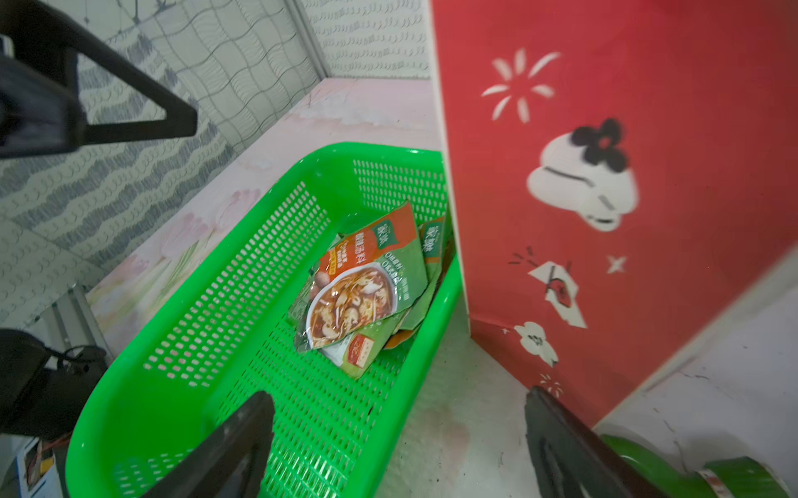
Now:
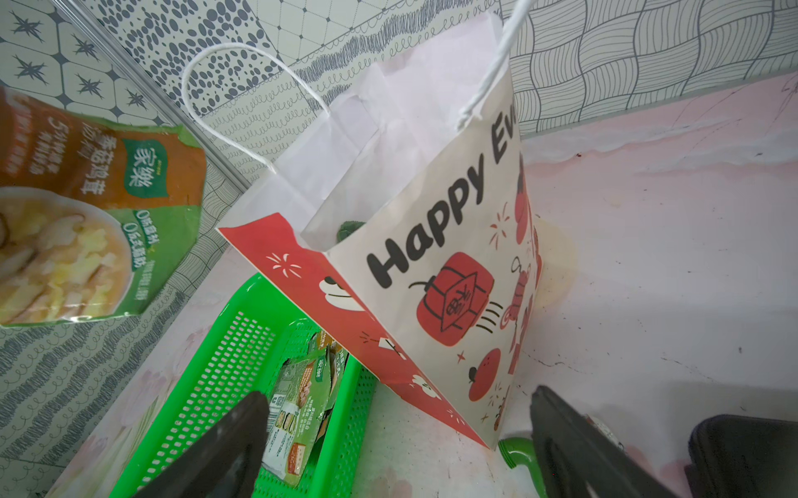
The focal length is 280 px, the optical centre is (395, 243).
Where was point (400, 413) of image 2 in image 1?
[466, 353]
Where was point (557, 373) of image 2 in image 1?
[696, 388]
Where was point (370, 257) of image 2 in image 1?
moved
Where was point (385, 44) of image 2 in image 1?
out of view
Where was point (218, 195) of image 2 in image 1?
[285, 50]
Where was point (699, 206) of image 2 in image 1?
out of view
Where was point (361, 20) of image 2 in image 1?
out of view
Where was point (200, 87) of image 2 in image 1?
out of view
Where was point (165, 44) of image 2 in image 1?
out of view
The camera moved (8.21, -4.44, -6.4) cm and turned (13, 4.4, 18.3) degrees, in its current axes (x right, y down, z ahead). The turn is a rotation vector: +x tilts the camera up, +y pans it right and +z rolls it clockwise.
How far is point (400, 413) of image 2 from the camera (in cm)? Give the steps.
Match in image 1: (466, 353)
Lens distortion: small, but non-square pixels can throw off triangulation
Depth by eye ≈ 31.3 cm
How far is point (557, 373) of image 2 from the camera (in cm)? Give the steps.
Match in image 1: (696, 388)
Lens distortion: small, but non-square pixels can throw off triangulation
Depth by eye ≈ 27.3 cm
